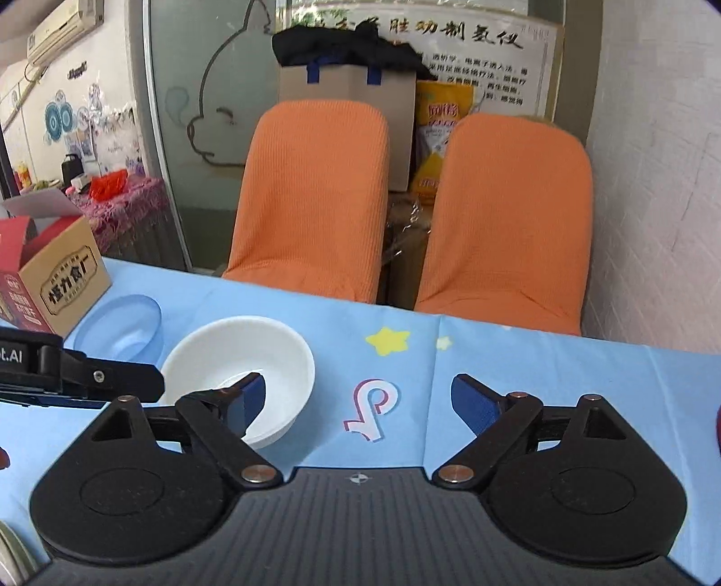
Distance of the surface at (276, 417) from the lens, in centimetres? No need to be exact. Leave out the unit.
24
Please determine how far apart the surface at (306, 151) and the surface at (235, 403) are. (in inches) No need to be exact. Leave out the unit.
28
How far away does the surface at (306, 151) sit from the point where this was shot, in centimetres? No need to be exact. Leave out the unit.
70
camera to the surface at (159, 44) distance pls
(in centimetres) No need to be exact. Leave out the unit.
101
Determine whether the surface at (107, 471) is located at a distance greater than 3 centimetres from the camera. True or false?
true
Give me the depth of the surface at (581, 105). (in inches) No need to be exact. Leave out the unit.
32
